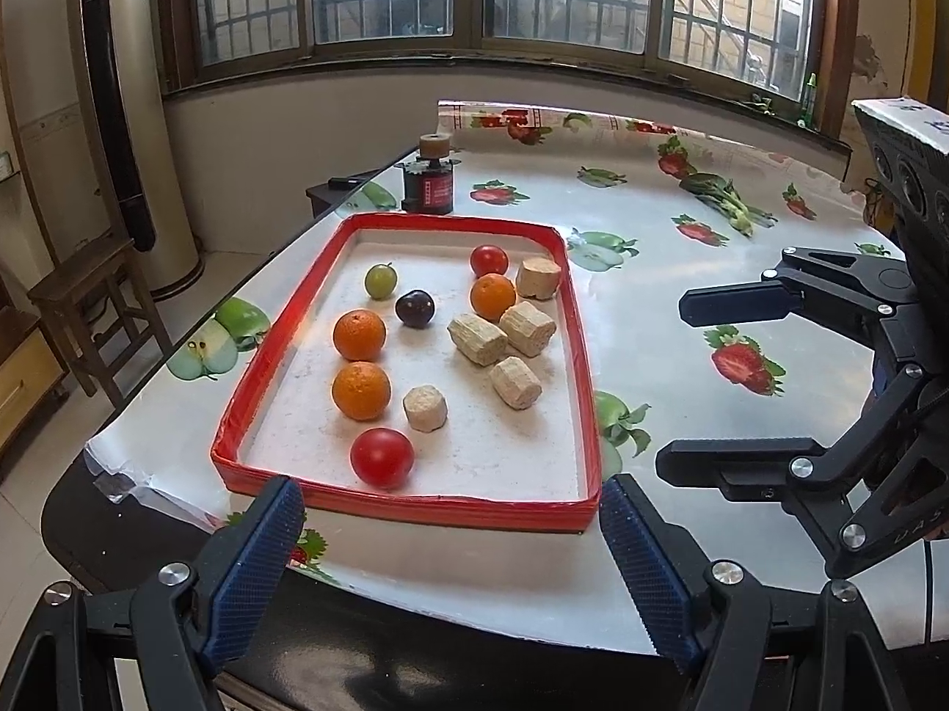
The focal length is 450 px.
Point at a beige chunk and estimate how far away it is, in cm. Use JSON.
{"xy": [515, 382], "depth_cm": 26.7}
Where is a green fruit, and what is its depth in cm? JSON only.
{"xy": [381, 279], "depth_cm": 35.6}
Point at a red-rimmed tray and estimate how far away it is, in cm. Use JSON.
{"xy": [503, 468], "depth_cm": 24.6}
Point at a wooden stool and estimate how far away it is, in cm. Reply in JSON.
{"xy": [107, 256], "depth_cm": 114.5}
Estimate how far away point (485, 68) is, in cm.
125.6
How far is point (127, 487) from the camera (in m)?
0.199
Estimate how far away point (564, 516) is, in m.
0.202
